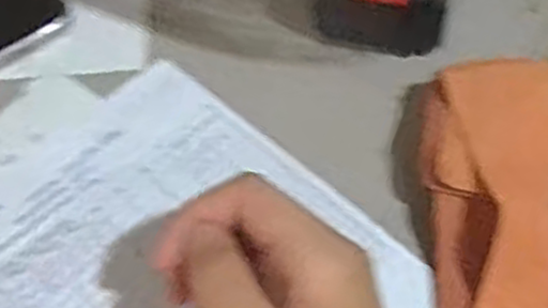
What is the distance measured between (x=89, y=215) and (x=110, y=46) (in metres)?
0.107

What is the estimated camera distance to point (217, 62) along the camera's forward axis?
0.465 m

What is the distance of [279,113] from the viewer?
1.490 feet

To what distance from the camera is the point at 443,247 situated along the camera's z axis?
371mm

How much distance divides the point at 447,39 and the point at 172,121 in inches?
6.20

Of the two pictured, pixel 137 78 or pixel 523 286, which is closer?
pixel 523 286

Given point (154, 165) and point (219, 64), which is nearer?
point (154, 165)

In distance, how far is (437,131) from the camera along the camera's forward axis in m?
0.383

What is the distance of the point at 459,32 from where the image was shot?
1.496 ft

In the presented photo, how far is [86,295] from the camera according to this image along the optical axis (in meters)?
0.386

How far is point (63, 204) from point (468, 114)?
0.652ft

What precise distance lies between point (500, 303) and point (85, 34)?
0.270 meters

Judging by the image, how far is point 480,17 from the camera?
46.5cm

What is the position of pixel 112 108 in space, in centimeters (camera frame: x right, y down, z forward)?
(-8.3, -2.4, 44.5)

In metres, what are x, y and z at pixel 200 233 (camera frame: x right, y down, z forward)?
(-0.027, 0.030, 0.322)

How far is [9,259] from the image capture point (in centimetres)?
39.8

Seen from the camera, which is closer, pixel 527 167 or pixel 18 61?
pixel 527 167

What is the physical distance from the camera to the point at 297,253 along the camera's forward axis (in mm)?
304

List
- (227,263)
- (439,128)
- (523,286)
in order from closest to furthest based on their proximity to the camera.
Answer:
(227,263) < (523,286) < (439,128)

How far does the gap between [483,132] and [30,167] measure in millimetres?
223

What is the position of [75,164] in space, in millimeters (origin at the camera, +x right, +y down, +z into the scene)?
(-97, 5, 424)

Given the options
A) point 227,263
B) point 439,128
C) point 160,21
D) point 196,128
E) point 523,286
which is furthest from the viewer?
point 160,21

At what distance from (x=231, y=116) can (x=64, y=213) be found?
0.314 feet
